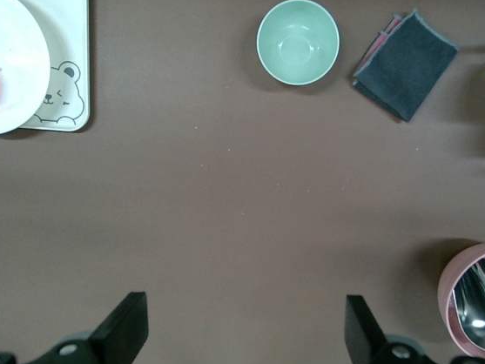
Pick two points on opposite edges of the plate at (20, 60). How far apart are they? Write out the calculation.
Actual size ≈ 18.8 cm
Opposite edges: (20, 3), (20, 124)
Size in the image = 124 - 3 = 121 px
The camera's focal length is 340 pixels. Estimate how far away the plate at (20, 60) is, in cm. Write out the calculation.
Distance = focal length × actual size / size in the image = 340 × 18.8 / 121 = 52.8 cm
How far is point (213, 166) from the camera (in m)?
0.57
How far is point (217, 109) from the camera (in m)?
0.56
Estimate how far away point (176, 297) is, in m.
0.61
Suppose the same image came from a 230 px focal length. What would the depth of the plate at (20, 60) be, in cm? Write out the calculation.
Distance = focal length × actual size / size in the image = 230 × 18.8 / 121 = 35.7 cm
